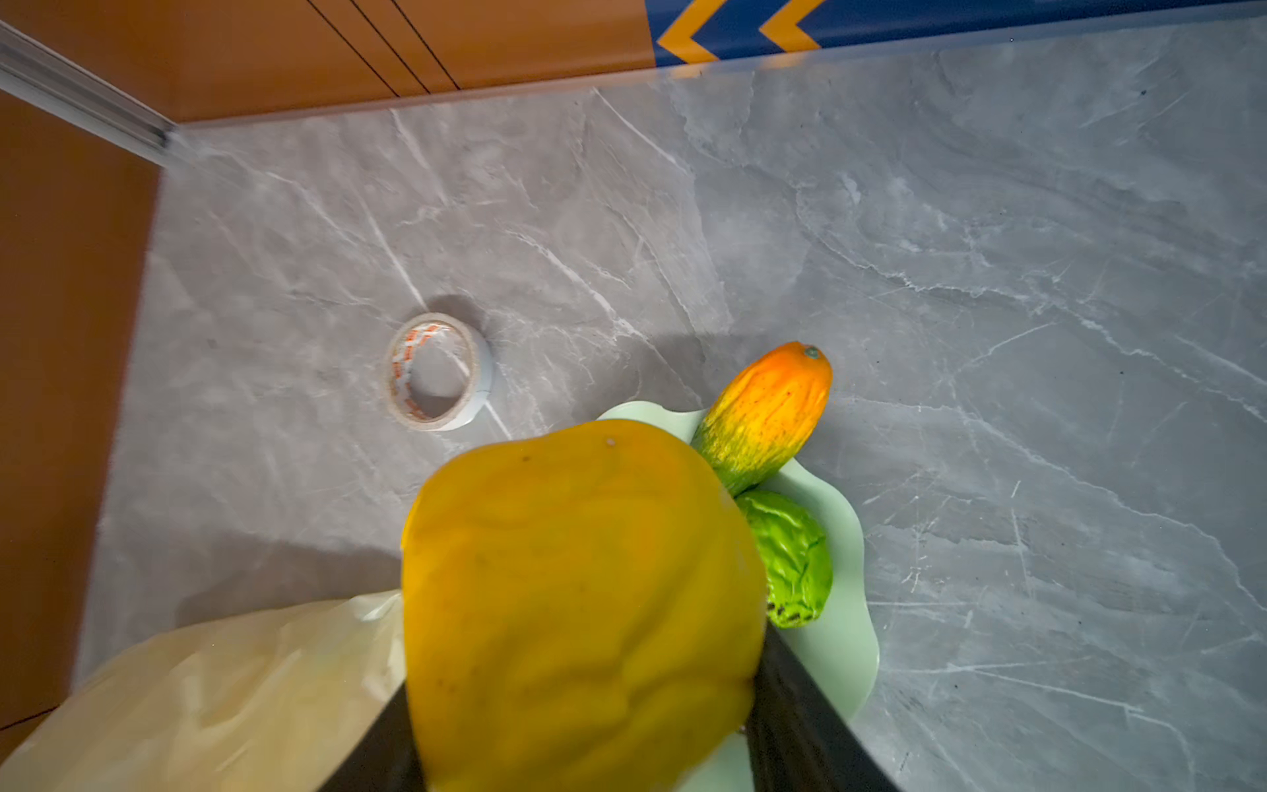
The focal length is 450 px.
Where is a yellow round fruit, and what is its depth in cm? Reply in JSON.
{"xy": [587, 573], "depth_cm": 6.9}
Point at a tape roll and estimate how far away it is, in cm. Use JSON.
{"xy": [424, 328], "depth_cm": 38.8}
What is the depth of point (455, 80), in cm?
44.0
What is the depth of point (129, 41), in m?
0.43
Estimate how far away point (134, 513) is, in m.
0.47
